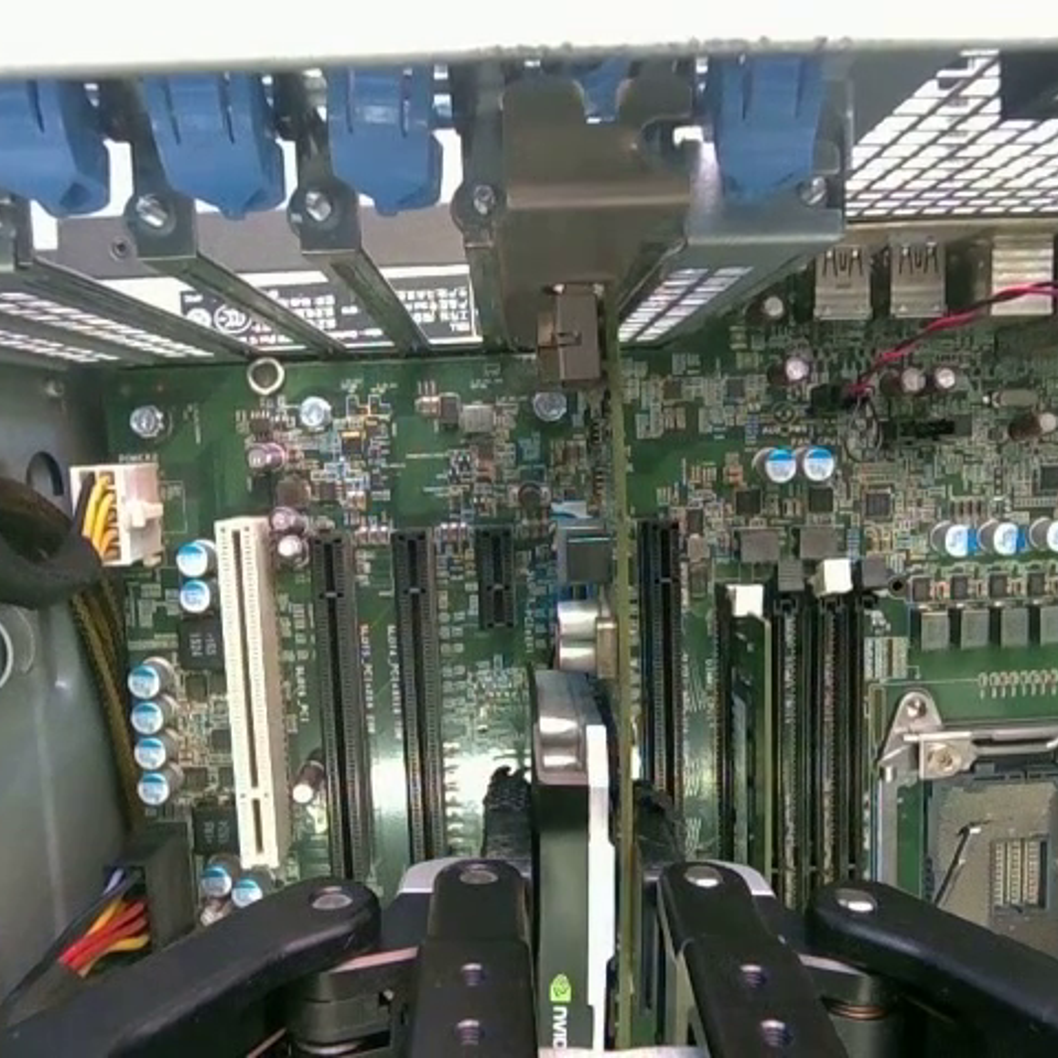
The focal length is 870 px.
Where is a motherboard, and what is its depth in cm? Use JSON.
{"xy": [884, 508], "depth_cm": 22.1}
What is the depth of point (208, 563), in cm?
21.2
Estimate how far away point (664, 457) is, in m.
0.219
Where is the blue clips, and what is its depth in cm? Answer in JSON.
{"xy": [203, 133], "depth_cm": 9.2}
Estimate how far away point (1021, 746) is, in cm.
22.6
